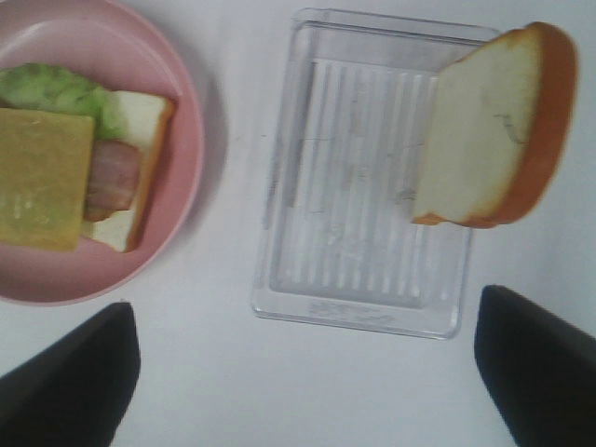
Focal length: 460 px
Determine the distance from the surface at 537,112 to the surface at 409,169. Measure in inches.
5.4in.
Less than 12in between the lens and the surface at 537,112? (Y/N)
Y.
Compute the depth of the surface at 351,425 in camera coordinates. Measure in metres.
0.344m.
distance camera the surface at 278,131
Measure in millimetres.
339mm.
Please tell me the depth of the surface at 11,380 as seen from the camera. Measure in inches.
3.2in.
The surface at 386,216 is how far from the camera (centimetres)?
34.1cm.
